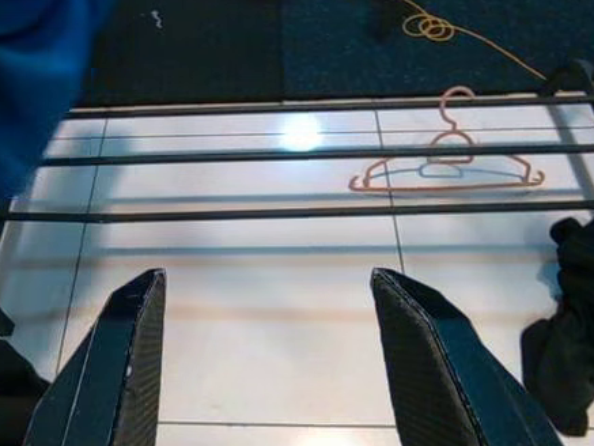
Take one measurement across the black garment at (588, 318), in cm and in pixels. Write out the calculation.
Actual span ≈ 26.6 cm
Edge pixels: (588, 223), (588, 405)
Span in the image = 405 - 223 = 182 px
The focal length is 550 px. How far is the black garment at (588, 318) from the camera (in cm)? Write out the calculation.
Depth = focal length · actual span / span in the image = 550 · 26.6 / 182 = 80.4 cm
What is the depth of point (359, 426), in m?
0.803
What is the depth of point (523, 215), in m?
0.962
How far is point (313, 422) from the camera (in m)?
0.808
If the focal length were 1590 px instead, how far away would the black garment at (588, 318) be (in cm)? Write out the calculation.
Depth = focal length · actual span / span in the image = 1590 · 26.6 / 182 = 232.4 cm
